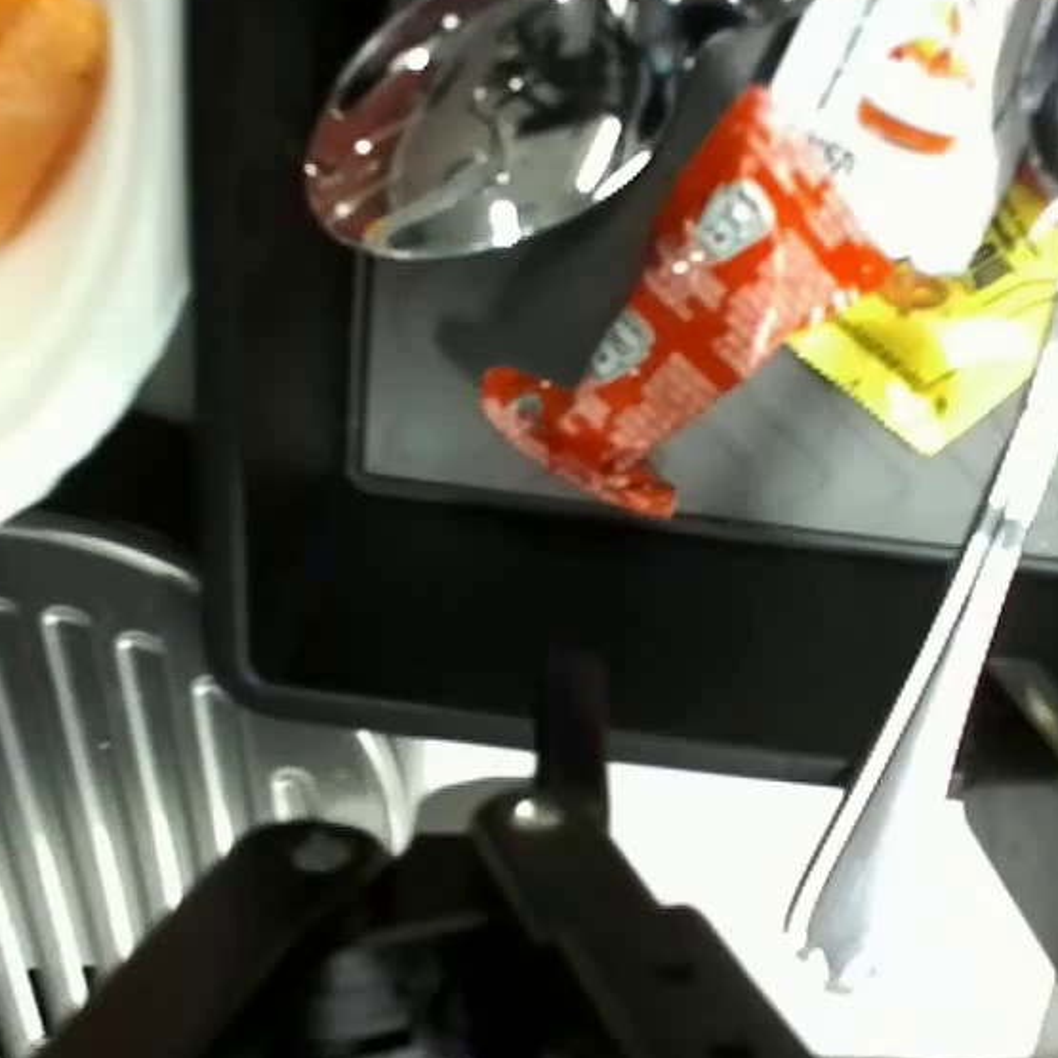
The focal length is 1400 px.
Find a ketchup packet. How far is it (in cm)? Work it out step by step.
Pixel: (759, 260)
Edges: (552, 473), (828, 170)
Size in the image = √((828 - 552)² + (473 - 170)²) = 410 px
True size ≈ 5.7 cm
Depth = focal length × true size / size in the image = 1400 × 5.7 / 410 = 19.5 cm
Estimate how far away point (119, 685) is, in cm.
21.6
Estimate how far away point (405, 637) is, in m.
0.205
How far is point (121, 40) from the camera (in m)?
0.161
